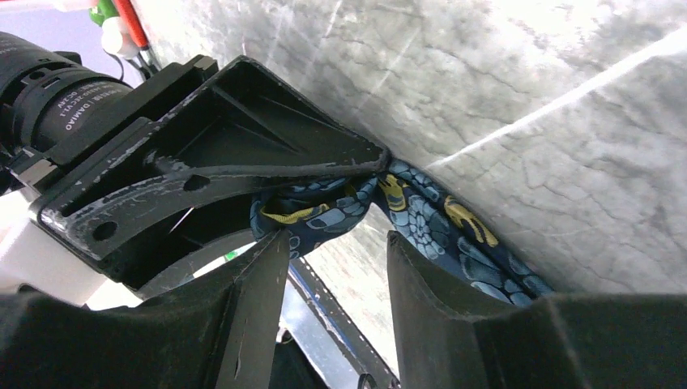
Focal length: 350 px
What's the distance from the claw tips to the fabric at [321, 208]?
0.6 in
